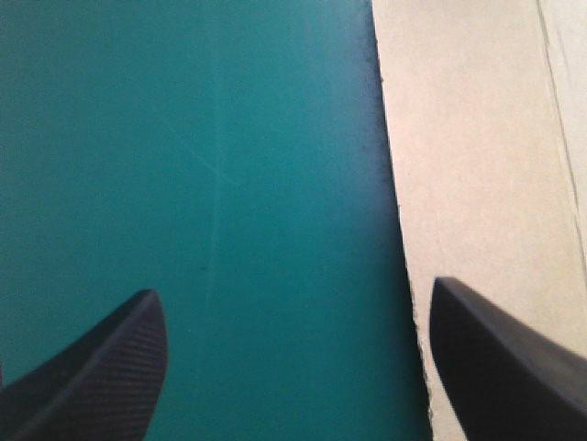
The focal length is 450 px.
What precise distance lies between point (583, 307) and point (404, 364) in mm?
101

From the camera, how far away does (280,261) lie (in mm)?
293

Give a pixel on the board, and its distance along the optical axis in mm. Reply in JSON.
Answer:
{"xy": [477, 184], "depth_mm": 266}

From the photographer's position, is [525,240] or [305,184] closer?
[525,240]

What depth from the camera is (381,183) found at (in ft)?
0.921

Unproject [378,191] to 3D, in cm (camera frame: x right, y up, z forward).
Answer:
(5.5, 0.4, 28.1)

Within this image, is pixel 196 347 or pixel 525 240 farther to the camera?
pixel 196 347

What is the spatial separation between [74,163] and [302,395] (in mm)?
230

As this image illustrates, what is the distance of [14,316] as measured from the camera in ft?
1.118

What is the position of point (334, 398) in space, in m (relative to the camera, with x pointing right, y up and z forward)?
(0.027, -0.122, 0.278)

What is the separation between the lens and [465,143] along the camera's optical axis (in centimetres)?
27.0

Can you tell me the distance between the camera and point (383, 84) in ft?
0.931

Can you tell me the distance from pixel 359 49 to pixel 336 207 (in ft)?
0.336

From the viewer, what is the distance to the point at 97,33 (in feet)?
1.121

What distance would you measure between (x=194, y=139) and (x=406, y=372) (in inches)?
7.95

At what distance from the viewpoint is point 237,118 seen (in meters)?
0.308

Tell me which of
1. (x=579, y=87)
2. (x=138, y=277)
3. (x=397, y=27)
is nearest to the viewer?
(x=579, y=87)

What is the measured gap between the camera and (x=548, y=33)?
0.866ft
